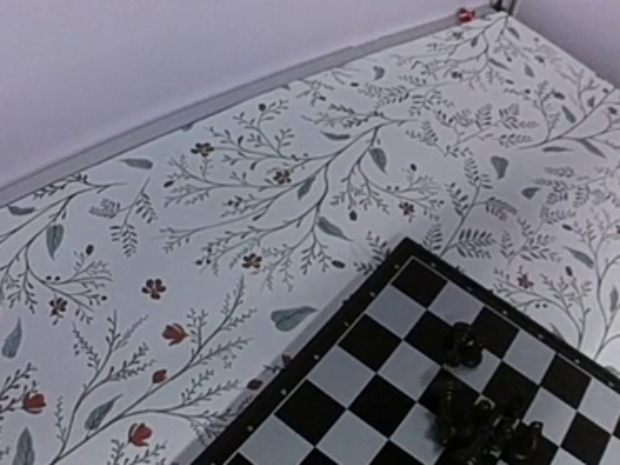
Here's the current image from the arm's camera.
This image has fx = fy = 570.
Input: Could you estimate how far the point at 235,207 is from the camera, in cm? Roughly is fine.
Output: Its depth is about 45cm.
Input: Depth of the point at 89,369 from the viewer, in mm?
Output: Approximately 347mm.
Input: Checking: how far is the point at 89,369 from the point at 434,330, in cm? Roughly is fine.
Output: My estimate is 23cm.
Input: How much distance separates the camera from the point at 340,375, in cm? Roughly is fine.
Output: Estimated at 35cm.
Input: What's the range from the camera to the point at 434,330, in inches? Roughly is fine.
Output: The camera is 15in from the point at 434,330.
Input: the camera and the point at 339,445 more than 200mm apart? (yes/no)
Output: Yes
